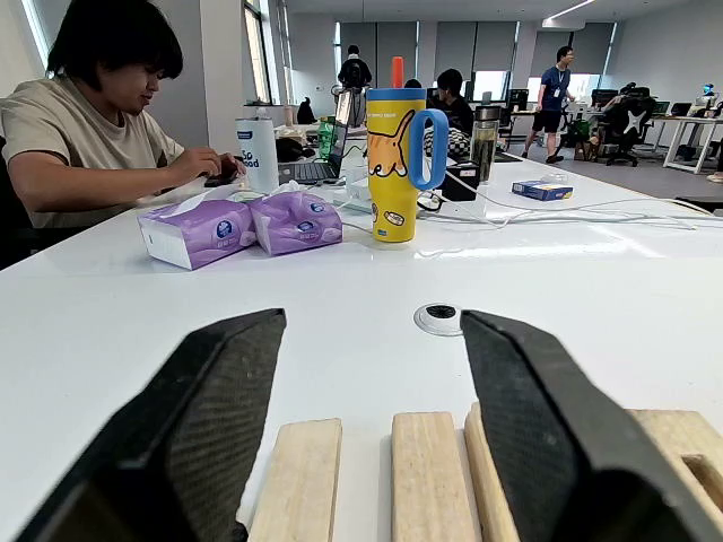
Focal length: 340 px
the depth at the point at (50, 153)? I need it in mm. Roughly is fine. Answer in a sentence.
It's roughly 725 mm from the lens.
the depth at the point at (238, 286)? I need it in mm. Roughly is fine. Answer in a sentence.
It's roughly 413 mm from the lens.
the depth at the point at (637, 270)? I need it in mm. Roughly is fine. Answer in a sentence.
It's roughly 428 mm from the lens.
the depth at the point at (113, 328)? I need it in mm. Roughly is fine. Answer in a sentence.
It's roughly 335 mm from the lens.
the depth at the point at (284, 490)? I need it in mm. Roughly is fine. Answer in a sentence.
It's roughly 167 mm from the lens.
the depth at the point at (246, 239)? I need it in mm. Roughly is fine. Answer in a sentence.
It's roughly 519 mm from the lens.
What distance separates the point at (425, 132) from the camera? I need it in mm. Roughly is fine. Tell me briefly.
490 mm from the camera.
